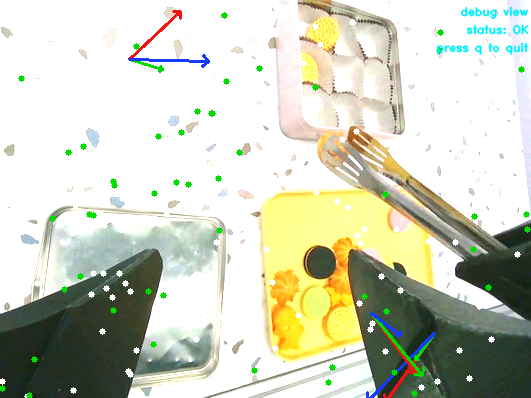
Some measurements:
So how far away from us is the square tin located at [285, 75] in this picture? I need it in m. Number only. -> 0.428
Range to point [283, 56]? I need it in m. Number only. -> 0.433
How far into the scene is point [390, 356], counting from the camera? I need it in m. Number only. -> 0.098
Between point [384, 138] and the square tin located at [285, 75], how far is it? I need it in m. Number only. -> 0.174
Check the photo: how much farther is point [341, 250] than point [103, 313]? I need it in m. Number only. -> 0.367
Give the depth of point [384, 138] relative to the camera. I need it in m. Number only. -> 0.476
